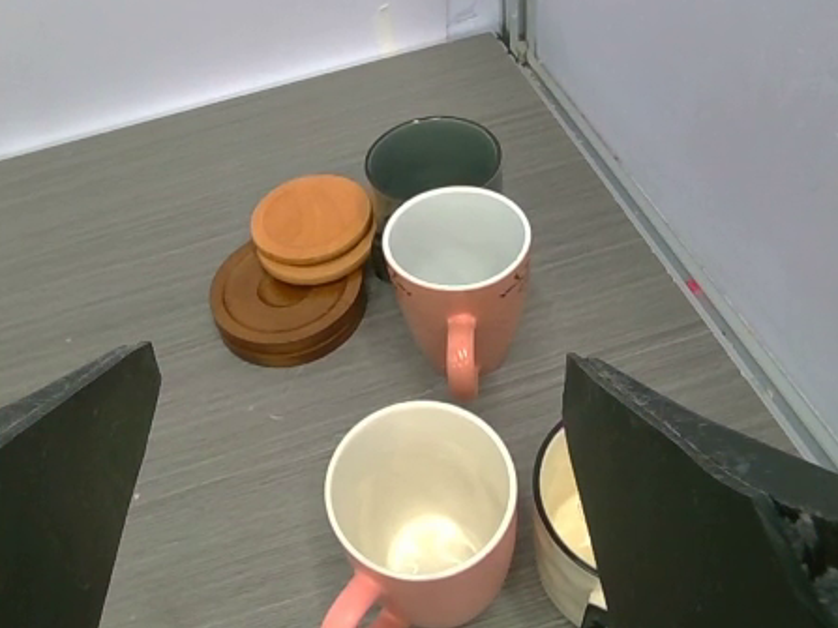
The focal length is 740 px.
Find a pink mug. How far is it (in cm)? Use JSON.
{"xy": [422, 478], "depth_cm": 36.3}
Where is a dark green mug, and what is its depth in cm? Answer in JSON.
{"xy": [426, 152], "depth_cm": 51.1}
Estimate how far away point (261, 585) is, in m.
0.40
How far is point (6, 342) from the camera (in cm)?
54.8
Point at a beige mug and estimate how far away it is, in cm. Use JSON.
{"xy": [567, 568], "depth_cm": 31.7}
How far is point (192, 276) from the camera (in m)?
0.57
